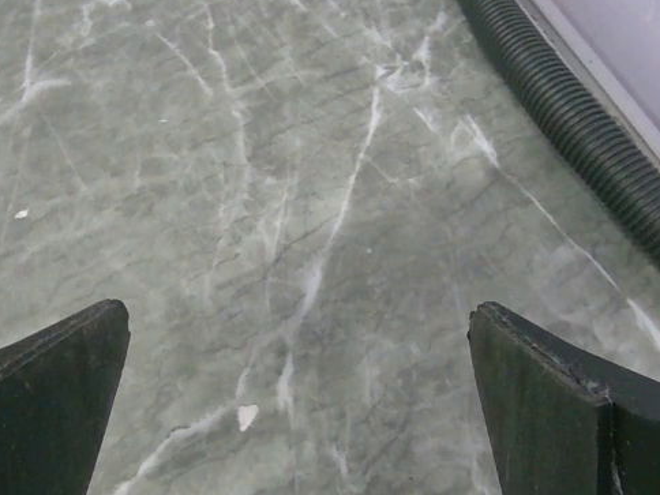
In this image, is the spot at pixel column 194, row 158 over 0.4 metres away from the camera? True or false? false
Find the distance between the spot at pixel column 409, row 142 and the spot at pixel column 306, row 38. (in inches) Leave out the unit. 3.4
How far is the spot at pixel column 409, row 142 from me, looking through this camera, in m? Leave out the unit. 0.275
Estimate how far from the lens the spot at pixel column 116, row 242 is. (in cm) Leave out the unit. 24.7
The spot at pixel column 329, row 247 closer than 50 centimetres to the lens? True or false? true
